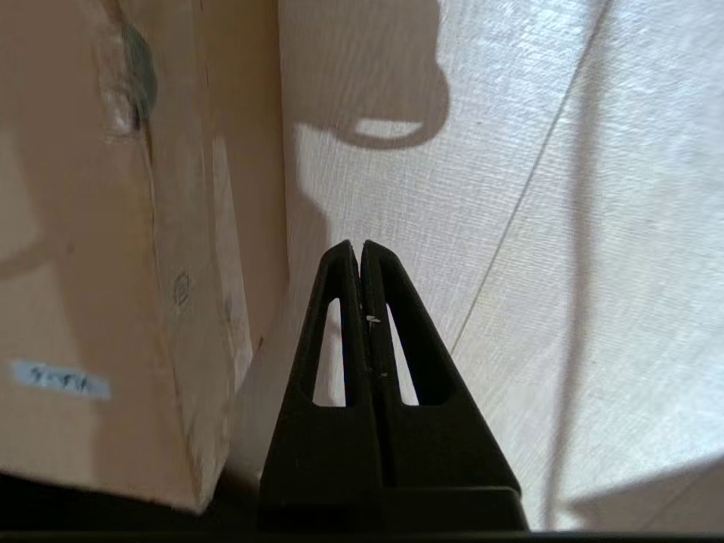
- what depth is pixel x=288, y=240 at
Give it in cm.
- 29.2 cm.
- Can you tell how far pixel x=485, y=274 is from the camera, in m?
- Roughly 0.289 m from the viewpoint.
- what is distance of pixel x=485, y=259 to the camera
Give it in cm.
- I'd estimate 28.4 cm.
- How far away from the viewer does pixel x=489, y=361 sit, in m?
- It's roughly 0.327 m from the lens.
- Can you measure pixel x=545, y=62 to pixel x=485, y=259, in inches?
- The distance is about 4.2 in.
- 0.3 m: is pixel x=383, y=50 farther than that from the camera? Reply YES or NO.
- NO
